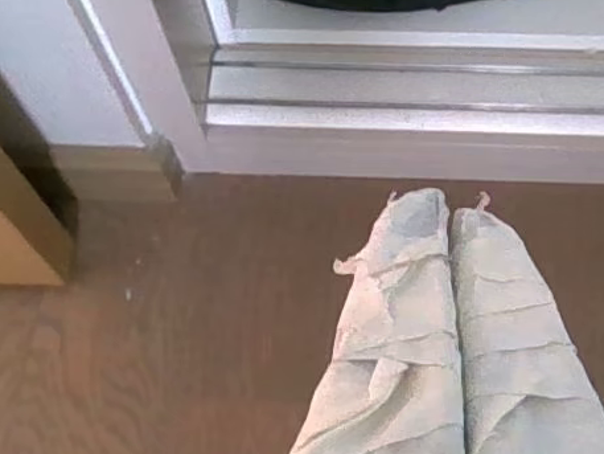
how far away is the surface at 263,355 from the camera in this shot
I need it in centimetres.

75.2 cm

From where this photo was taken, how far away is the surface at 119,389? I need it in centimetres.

75.1 cm

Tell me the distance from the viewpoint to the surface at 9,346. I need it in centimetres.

77.9 cm

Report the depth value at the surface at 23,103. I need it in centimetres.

72.2 cm

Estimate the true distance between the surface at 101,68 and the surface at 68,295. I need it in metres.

0.230 m

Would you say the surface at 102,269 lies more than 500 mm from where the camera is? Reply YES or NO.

YES

